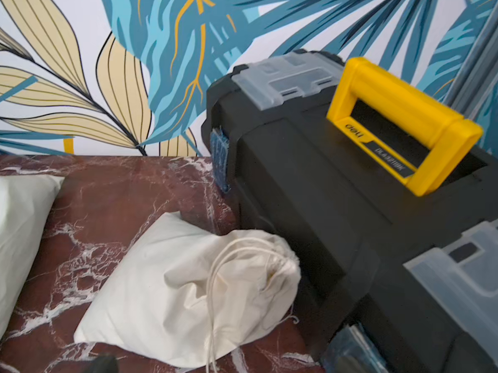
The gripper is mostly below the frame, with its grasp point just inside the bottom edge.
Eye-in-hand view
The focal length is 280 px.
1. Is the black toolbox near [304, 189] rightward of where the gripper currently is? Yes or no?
Yes.
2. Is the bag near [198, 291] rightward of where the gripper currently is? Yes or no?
No.
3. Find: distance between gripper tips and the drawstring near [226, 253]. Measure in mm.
203 mm.
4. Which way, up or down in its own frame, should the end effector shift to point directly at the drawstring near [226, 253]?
Down.
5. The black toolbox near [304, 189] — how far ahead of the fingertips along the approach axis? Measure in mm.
163 mm.
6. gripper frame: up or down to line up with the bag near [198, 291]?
Down.
